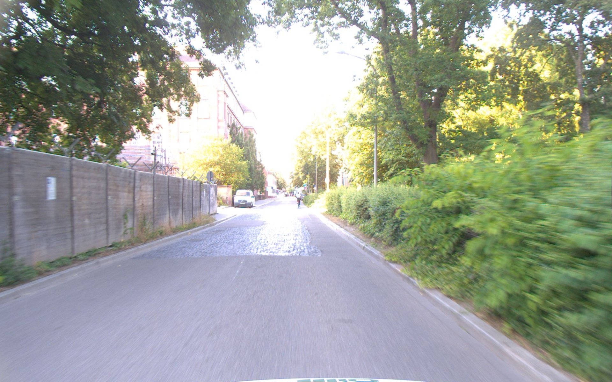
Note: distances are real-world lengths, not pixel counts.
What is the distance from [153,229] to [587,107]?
21195 millimetres

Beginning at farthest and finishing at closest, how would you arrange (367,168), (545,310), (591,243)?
(367,168)
(545,310)
(591,243)

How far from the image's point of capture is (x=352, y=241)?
1767 centimetres

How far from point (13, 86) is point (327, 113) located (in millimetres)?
62803

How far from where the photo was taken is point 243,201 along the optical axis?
184ft

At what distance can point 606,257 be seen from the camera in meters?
3.45

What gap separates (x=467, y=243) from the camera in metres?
8.33

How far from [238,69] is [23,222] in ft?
20.5

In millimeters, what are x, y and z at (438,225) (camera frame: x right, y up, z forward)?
(2185, -608, 8801)

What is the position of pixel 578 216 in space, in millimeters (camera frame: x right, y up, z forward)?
(2036, -206, 3921)

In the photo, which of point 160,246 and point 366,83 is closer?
point 160,246

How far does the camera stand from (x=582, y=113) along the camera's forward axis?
2547cm

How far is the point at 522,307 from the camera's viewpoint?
5.08 m

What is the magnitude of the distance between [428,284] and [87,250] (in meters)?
8.07

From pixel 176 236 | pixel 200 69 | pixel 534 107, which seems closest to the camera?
pixel 200 69

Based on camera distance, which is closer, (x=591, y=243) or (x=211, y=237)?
(x=591, y=243)

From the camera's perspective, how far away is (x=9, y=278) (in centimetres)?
837

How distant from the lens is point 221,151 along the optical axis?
59.2m

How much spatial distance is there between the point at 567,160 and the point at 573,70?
2554cm

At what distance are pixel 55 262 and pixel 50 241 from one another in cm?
46

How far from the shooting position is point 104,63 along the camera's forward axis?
52.2 feet

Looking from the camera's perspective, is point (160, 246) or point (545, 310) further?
point (160, 246)

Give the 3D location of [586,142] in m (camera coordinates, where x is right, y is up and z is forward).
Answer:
(2.74, 0.43, 5.13)
